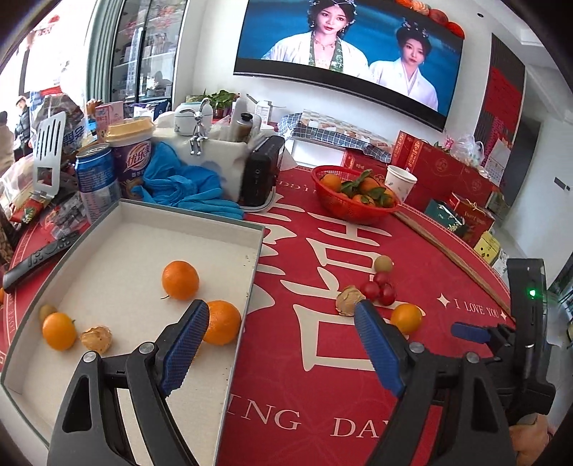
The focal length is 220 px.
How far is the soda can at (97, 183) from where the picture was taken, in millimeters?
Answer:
Depth: 202 millimeters.
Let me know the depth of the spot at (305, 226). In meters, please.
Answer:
Somewhere near 0.32 meters.
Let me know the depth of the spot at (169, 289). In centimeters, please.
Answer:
Close to 17 centimeters.
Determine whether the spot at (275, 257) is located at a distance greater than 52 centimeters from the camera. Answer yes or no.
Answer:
No
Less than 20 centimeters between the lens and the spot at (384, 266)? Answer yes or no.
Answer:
No
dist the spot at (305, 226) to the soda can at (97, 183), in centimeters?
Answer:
Around 30 centimeters, point to point.
